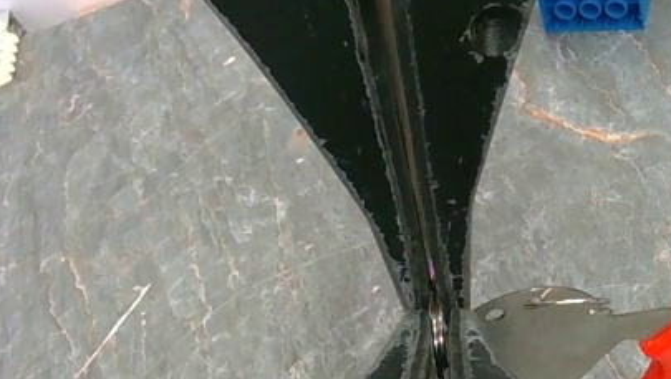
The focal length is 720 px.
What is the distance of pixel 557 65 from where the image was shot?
0.435 m

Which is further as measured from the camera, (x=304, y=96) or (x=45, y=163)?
(x=45, y=163)

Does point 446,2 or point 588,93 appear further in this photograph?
point 588,93

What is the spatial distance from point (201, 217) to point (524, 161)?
0.214 m

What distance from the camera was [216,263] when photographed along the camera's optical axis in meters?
0.455

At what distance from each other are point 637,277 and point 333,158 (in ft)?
0.861

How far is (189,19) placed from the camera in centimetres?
64.9

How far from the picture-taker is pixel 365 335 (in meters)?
0.377

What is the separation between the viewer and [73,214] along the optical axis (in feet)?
1.794

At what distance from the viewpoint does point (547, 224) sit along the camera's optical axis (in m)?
0.370

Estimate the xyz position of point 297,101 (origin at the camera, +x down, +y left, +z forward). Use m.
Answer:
(-0.013, 0.005, 0.108)

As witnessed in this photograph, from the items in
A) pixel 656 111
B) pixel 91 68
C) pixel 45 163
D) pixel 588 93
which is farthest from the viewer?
pixel 91 68

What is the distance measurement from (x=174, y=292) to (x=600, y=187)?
0.261 m

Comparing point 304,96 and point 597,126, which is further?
point 597,126

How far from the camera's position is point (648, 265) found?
33.0cm

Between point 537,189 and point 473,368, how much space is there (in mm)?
296

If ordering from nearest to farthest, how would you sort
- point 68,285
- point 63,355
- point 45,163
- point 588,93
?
point 588,93 < point 63,355 < point 68,285 < point 45,163

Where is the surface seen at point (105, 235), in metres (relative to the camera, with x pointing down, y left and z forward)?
(0.033, 0.154, 0.517)

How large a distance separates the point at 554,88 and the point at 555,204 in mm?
87

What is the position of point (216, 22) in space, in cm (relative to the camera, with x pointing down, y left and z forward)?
(-13.7, 9.5, 62.5)

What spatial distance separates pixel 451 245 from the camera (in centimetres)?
13.1

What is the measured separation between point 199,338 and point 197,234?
0.080 metres

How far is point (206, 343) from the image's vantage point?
42.0 cm
